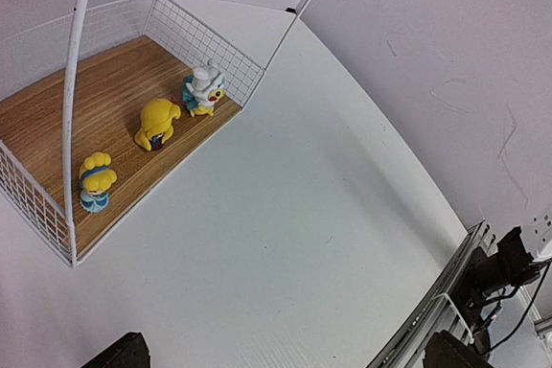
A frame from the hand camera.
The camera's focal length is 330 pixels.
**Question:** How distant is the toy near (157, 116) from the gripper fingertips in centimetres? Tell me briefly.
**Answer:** 25.6 cm away.

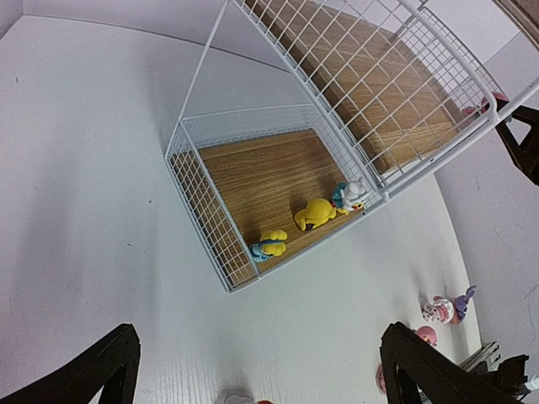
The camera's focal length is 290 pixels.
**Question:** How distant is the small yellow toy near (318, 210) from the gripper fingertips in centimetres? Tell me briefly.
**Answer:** 29.3 cm away.

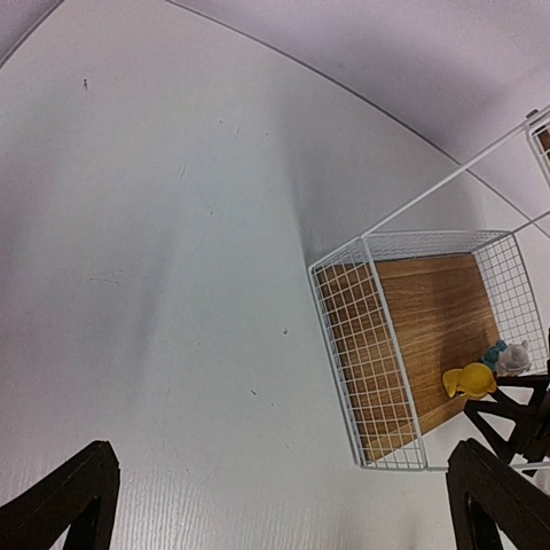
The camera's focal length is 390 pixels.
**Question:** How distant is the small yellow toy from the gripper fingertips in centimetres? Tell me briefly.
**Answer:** 34.9 cm away.

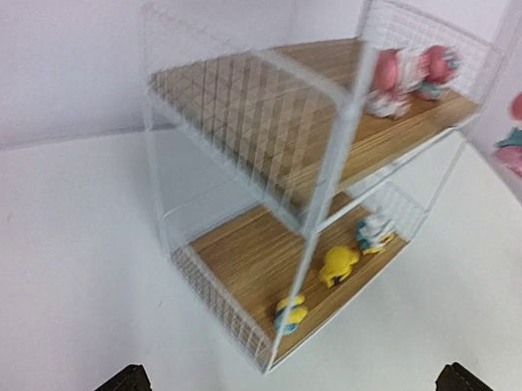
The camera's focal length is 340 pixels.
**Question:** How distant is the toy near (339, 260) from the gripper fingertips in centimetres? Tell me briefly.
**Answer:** 30.5 cm away.

